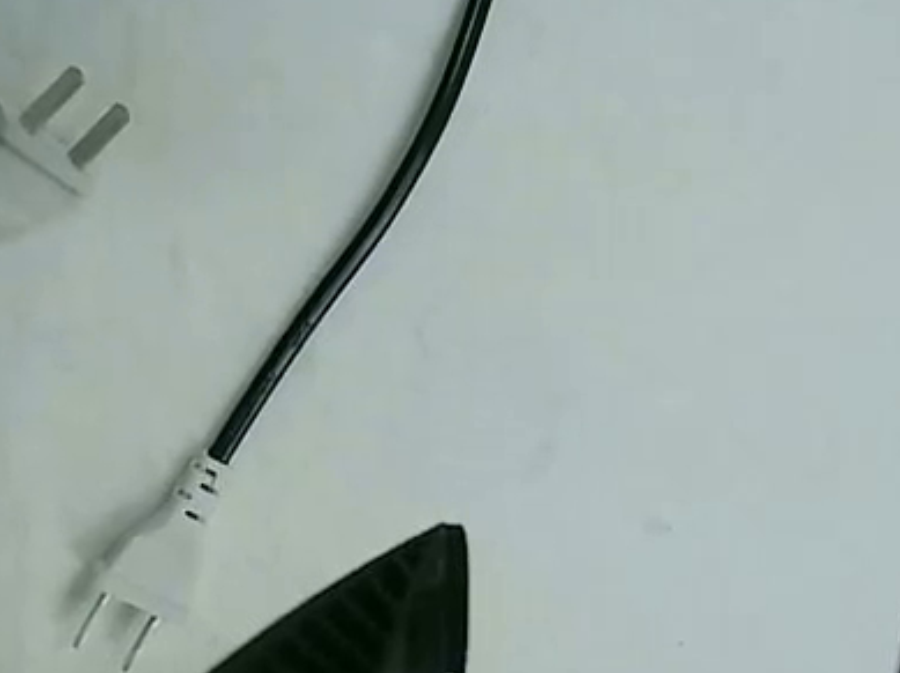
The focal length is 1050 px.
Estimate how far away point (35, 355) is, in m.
0.239
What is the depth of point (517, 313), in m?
0.270
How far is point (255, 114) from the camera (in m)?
0.242
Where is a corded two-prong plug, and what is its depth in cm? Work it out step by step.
Location: (153, 567)
Edge pixels: (118, 546), (200, 575)
Span in the image = sqrt((200 - 118)**2 + (575 - 546)**2) = 87 px
Physical span ~ 2.0 cm
Depth = focal length * physical span / span in the image = 1050 * 2.0 / 87 = 24.1 cm
